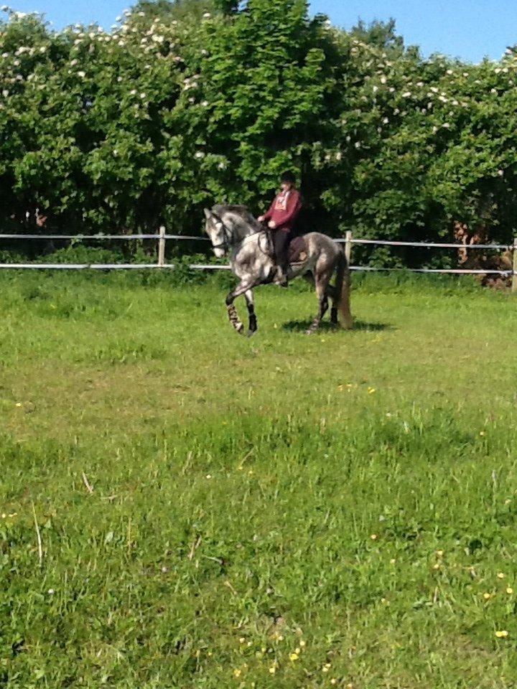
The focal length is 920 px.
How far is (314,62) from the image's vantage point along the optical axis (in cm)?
2100

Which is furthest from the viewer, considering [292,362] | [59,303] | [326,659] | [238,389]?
[59,303]

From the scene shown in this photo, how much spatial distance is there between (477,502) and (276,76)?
1673cm

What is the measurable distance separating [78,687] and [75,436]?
3259 millimetres

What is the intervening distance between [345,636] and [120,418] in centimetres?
389

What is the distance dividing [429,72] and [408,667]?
21055mm

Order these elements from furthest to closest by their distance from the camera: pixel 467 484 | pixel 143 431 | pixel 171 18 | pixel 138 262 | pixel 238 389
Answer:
pixel 171 18 > pixel 138 262 > pixel 238 389 > pixel 143 431 > pixel 467 484

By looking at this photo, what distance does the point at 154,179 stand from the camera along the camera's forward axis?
21.5 m

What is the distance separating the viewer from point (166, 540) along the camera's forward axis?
522 centimetres

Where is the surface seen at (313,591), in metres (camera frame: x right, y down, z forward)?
(0.28, 1.27, 4.73)

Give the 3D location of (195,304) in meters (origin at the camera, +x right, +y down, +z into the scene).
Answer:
(-1.16, -0.73, 16.89)

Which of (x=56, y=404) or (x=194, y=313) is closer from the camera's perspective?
(x=56, y=404)

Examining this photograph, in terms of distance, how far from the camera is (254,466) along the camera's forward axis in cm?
640

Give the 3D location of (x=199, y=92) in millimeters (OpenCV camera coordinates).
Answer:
(-1381, -5883, 21391)

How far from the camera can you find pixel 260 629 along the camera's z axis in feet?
14.6

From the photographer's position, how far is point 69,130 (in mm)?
21109

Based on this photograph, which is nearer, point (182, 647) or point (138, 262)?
point (182, 647)

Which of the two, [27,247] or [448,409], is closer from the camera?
[448,409]

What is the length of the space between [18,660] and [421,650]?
1850mm

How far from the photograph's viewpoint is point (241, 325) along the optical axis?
13648mm

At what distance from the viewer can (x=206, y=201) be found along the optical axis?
22000 millimetres

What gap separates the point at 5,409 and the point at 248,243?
6.19 m

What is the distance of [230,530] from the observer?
5.36m
